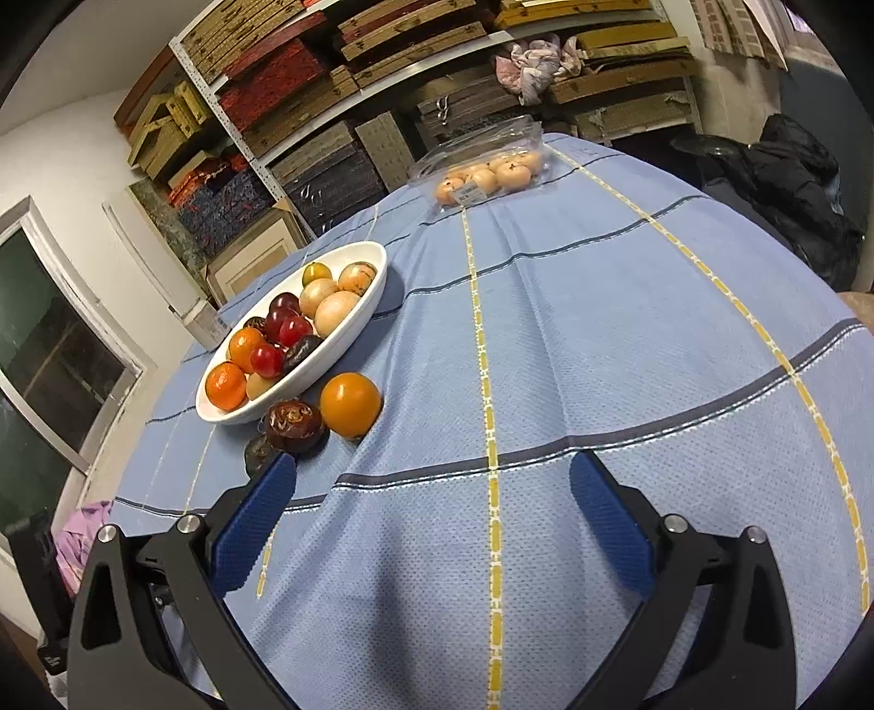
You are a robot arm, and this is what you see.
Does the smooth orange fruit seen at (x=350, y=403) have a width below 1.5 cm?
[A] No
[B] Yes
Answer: A
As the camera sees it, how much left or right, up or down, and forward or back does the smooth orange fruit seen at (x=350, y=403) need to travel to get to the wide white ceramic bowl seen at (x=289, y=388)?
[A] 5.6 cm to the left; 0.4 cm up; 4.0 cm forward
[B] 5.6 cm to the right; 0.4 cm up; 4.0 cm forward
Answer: A
